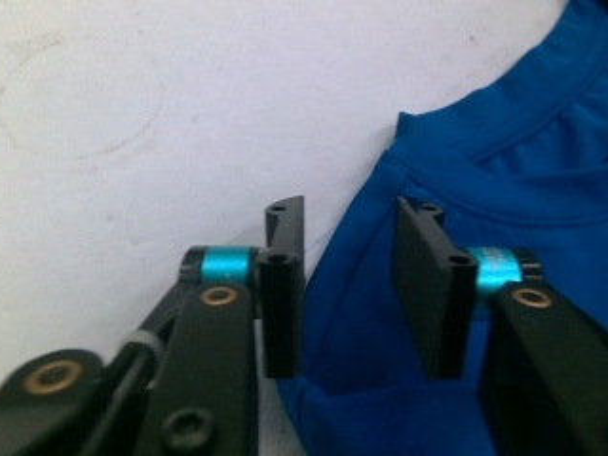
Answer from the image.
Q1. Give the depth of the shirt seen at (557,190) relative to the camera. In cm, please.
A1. 12.2 cm

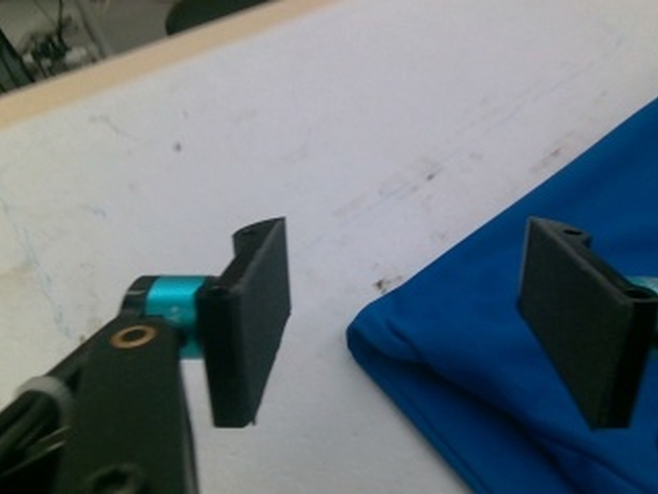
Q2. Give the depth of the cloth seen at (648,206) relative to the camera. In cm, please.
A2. 21.1 cm

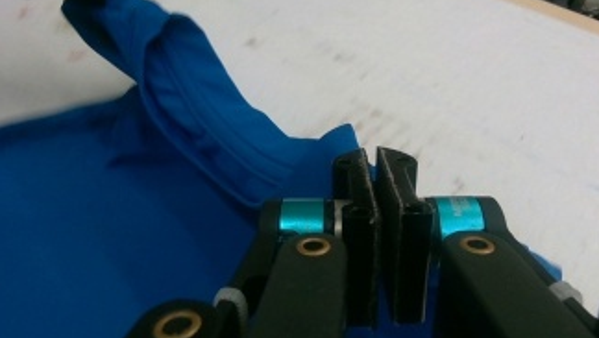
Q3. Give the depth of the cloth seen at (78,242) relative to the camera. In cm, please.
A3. 21.0 cm

